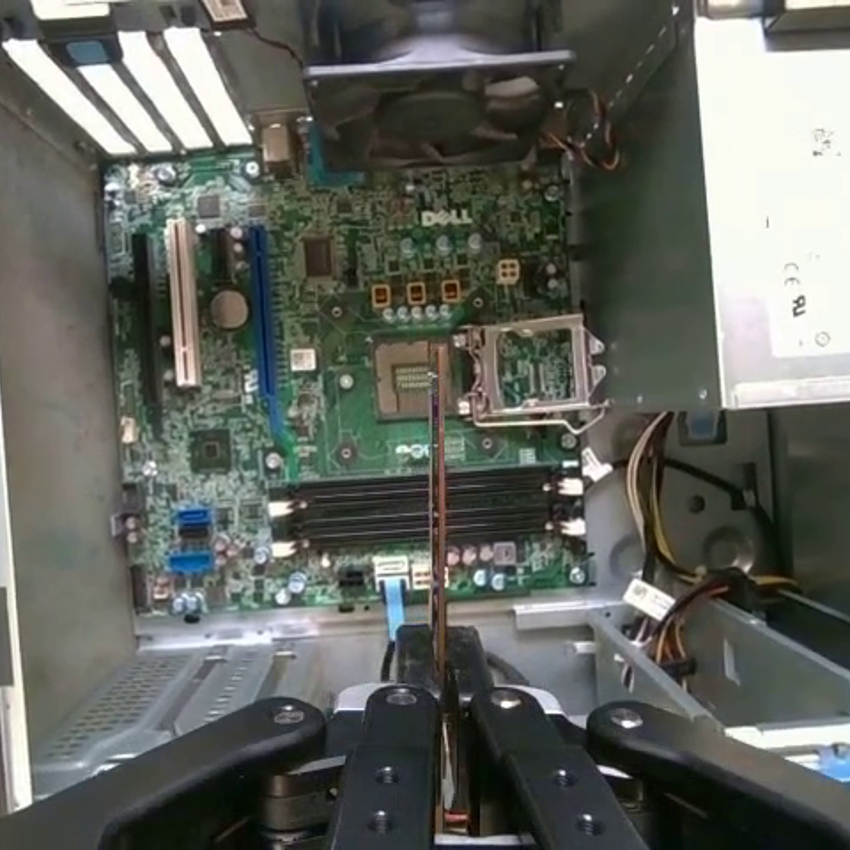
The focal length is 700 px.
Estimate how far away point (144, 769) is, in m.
0.09
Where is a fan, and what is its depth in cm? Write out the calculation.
Location: (452, 101)
Endpoints: (309, 87), (562, 79)
Size in pixels = sqrt((562 - 309)^2 + (87 - 79)^2) = 253 px
Actual size: about 8.8 cm
Depth = focal length * actual size / size in pixels = 700 * 8.8 / 253 = 24.3 cm
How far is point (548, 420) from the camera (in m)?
0.36
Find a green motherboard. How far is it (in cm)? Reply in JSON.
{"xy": [307, 390], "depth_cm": 37.3}
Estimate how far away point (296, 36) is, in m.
0.25
